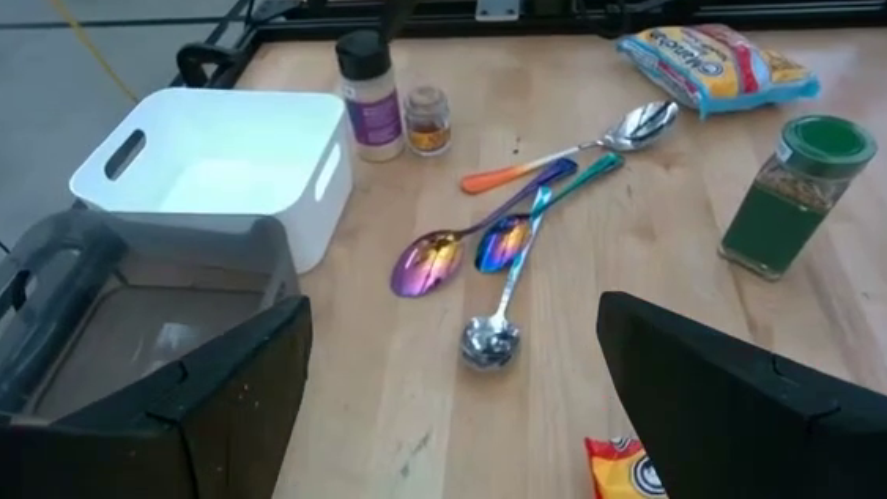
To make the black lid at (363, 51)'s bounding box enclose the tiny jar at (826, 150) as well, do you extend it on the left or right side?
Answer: right
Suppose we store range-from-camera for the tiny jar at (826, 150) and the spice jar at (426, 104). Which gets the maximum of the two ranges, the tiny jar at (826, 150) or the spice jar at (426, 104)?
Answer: the spice jar
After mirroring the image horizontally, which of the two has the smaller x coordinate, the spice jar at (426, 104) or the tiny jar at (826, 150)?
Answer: the tiny jar
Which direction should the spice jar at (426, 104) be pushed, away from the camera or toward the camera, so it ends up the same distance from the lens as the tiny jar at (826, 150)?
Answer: toward the camera
